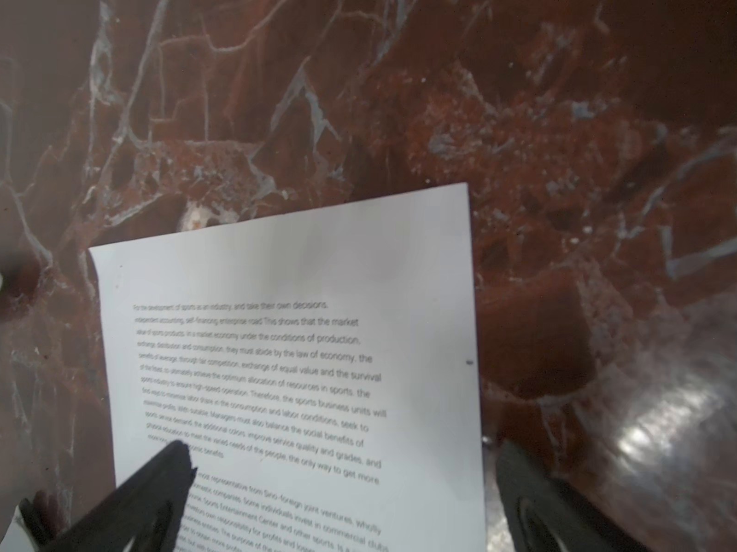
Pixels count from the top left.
distance camera pixel x=15, y=439
In millimetres, please.
About 232 millimetres.

hey which is further back, pixel x=128, y=27 or pixel x=377, y=69
Pixel x=128, y=27.

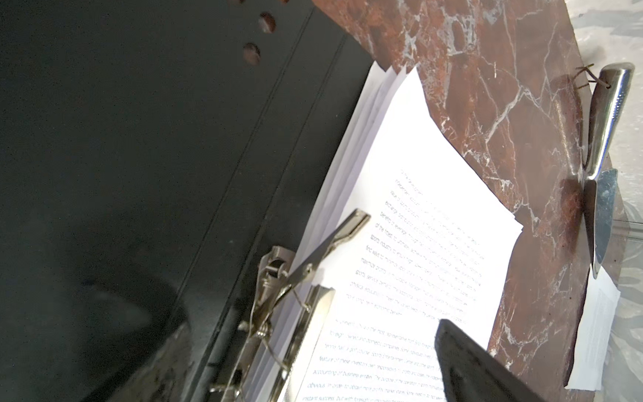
distance camera pixel x=436, y=292
In millimetres, please.
About 188 millimetres.

hey which is further back, pixel x=537, y=306 or pixel x=189, y=221
Pixel x=537, y=306.

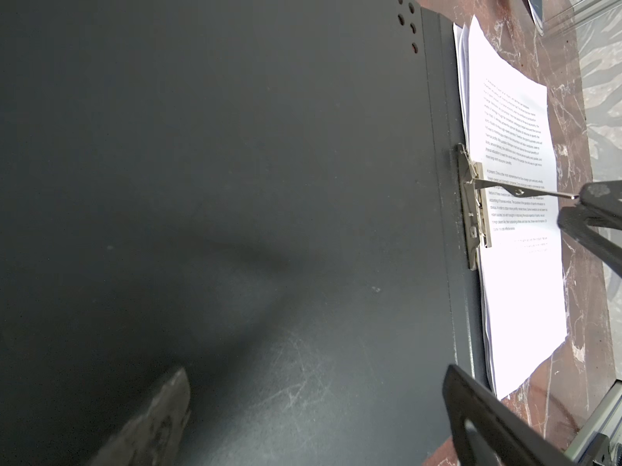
distance camera pixel x=145, y=447
In millimetres, please.
About 76 millimetres.

hey which is further back, pixel x=180, y=290 or pixel x=523, y=384
Pixel x=523, y=384.

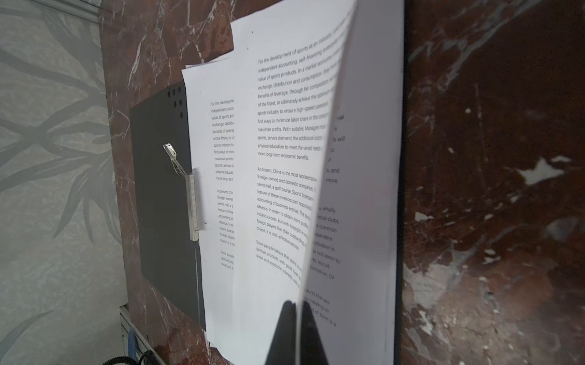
distance camera pixel x=370, y=217
In millimetres, please.
About 138 millimetres.

hey which is further back, pixel x=109, y=319 or pixel x=537, y=126
Pixel x=109, y=319.

